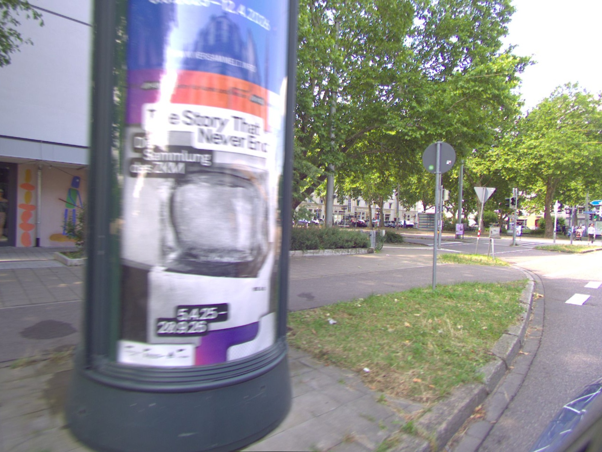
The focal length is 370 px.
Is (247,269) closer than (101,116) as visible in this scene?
No

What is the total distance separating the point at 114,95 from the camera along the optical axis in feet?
7.05

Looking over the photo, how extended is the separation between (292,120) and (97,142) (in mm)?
1350

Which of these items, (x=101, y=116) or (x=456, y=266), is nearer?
(x=101, y=116)

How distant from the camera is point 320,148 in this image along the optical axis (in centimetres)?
1986

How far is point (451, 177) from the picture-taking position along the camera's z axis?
5663 cm

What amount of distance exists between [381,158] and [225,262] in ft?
87.2

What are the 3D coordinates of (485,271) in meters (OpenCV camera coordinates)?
(5.20, 1.25, 11.02)

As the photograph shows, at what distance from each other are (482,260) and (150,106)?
14251mm

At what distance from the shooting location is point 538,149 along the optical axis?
44.7m

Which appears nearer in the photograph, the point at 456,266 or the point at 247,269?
the point at 247,269

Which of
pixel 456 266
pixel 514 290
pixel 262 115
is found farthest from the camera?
pixel 456 266

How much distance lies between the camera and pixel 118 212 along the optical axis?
2207 mm

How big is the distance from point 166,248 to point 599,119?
5465 centimetres

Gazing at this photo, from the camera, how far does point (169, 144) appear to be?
2176mm

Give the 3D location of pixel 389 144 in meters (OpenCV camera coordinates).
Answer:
(6.84, -6.14, 29.77)

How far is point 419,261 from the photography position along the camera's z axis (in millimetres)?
12483

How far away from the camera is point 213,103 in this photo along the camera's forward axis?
2238mm

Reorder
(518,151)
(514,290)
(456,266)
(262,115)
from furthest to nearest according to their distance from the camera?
(518,151)
(456,266)
(514,290)
(262,115)

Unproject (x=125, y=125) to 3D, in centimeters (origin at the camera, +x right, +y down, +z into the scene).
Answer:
(-106, -58, 218)

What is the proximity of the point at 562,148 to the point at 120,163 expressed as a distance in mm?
49764

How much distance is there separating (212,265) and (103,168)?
6814mm

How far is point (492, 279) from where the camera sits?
9.73 m
